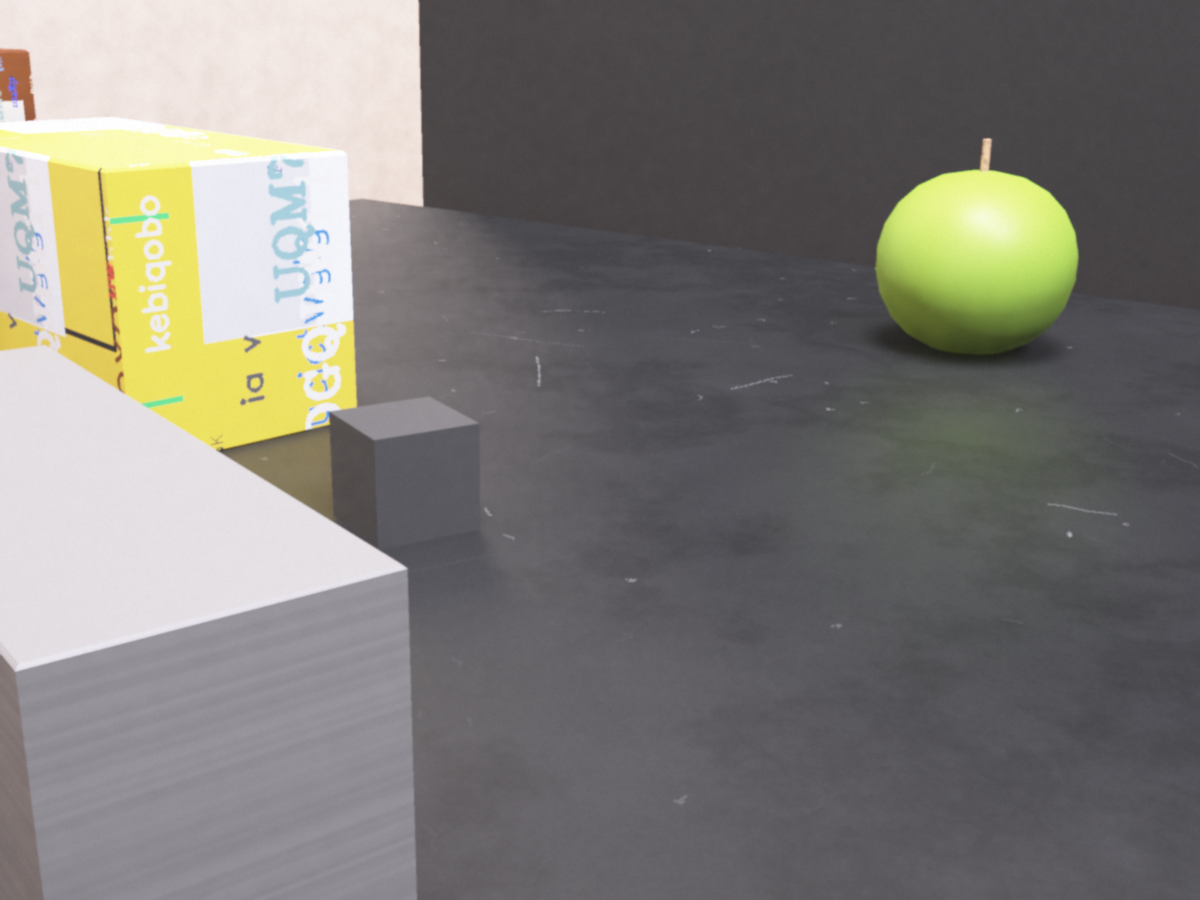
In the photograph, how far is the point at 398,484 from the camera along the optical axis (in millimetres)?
282

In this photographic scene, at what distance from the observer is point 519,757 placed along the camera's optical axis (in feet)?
0.68

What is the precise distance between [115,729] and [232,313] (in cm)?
22.8

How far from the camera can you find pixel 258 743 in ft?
0.43

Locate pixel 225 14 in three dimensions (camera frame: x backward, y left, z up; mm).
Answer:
(-3517, 948, 1102)

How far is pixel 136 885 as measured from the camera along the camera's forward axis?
0.413 ft

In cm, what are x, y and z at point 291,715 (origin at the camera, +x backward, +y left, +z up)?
(-13.2, 2.9, -2.5)

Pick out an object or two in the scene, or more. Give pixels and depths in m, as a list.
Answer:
- block (405, 471): 0.282 m

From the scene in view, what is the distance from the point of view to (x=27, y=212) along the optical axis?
0.34 m

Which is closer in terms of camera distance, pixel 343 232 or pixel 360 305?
pixel 343 232

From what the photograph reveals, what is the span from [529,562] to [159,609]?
0.514 feet

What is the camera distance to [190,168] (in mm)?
320

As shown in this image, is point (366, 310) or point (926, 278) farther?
point (366, 310)

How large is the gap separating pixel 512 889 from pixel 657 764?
3.7 centimetres

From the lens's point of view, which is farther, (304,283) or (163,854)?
(304,283)

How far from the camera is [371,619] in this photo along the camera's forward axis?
0.14 m

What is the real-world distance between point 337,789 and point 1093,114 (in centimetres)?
54.1

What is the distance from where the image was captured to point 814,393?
0.40 m
